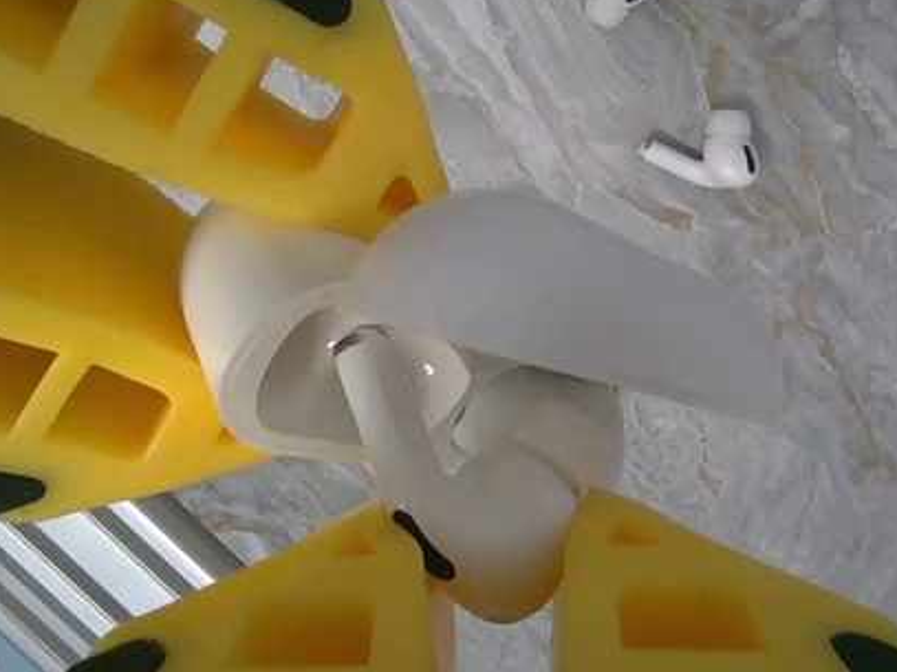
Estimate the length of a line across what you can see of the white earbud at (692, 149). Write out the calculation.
Real size ≈ 3.1 cm
Edge pixels: (640, 149), (754, 149)
Apparent size = 754 - 640 = 114 px
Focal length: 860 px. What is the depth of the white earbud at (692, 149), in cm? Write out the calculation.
Distance from the camera = focal length · real size / apparent size = 860 · 3.1 / 114 = 23.4 cm
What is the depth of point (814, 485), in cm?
26.9
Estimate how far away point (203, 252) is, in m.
0.086
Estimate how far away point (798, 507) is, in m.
0.271
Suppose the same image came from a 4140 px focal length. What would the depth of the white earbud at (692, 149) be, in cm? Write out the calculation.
Distance from the camera = focal length · real size / apparent size = 4140 · 3.1 / 114 = 112.6 cm
